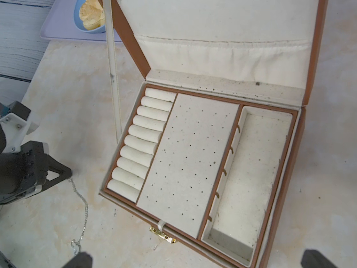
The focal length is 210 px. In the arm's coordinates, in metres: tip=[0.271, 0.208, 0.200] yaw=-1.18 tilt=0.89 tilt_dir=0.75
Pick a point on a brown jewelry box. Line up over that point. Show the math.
Brown jewelry box: pixel (320, 27)
Where the gripper would land: (251, 234)
Offset right in the image ≈ 0.077 m
Offset up in the image ≈ 0.141 m
Image right, in the arm's axes = (cos(yaw), sin(yaw)) = (cos(-1.18), sin(-1.18)) = (0.381, -0.925)
Image up, in the arm's axes = (-sin(yaw), cos(yaw)) = (0.925, 0.381)
Move = offset right × image right + offset up × image up = 0.077 × (0.381, -0.925) + 0.141 × (0.925, 0.381) = (0.160, -0.018) m
New position = tip + move = (0.271, 0.208) + (0.160, -0.018) = (0.431, 0.190) m
Distance to move = √(0.160² + (-0.018)²) = 0.161 m
Lined up already (within 0.02 m)? 0.161 ≥ 0.02, so no
